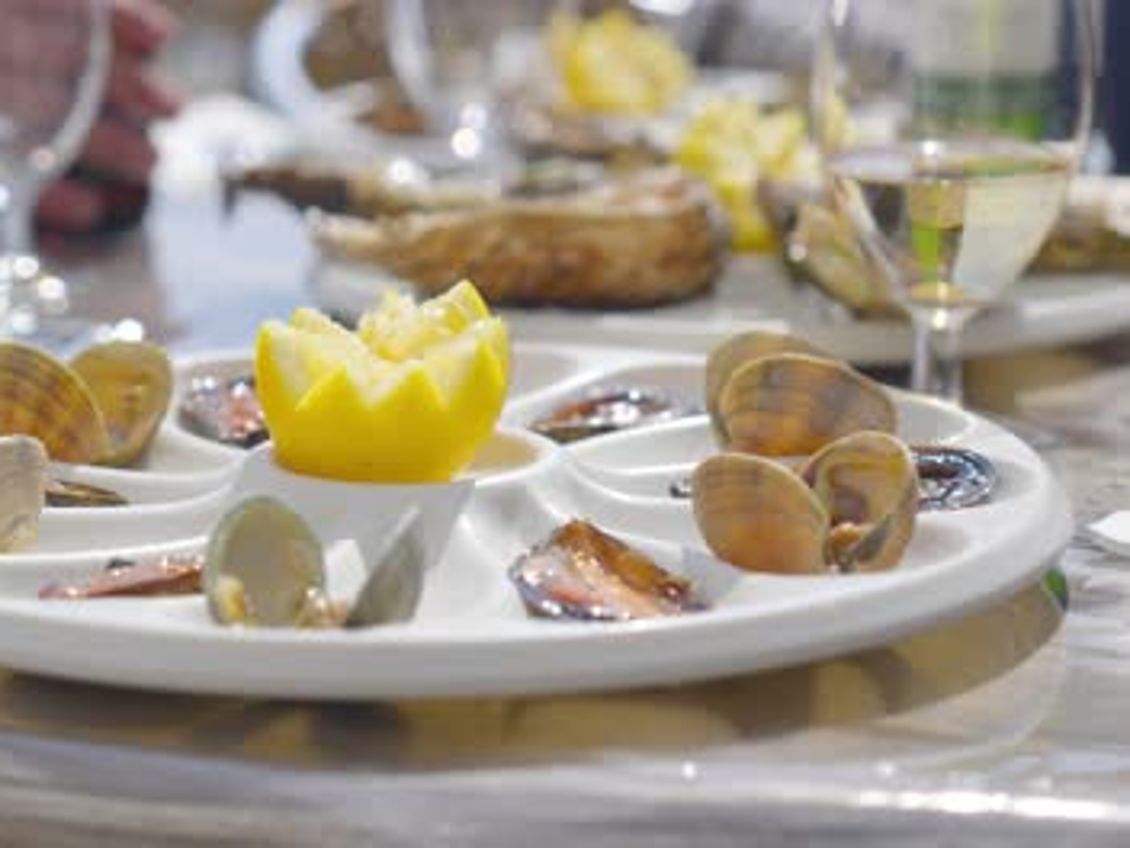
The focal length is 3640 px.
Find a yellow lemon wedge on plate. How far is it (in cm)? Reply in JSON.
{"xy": [383, 387], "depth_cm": 93.6}
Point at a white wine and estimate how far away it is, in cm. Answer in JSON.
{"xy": [955, 213], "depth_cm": 113.4}
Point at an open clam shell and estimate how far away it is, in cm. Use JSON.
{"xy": [296, 573], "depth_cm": 86.7}
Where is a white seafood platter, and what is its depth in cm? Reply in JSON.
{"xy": [457, 586], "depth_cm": 89.2}
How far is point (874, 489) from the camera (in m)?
0.915
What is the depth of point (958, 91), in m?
1.222
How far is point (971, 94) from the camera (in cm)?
122.0
